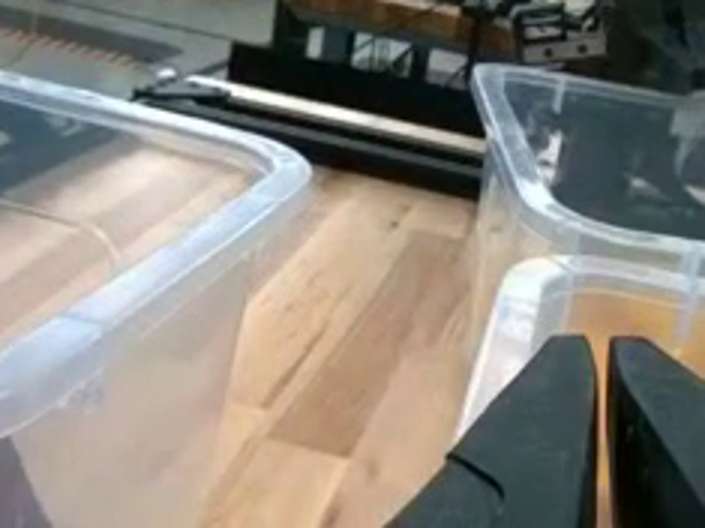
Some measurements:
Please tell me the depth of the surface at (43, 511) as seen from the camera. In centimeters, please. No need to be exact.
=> 24 cm
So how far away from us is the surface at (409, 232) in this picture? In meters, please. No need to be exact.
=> 0.68 m
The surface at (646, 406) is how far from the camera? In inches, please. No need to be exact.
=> 3 in
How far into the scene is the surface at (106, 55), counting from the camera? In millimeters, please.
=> 4338 mm
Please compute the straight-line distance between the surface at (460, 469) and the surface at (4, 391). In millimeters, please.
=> 118 mm
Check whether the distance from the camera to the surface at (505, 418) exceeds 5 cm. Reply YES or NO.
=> YES
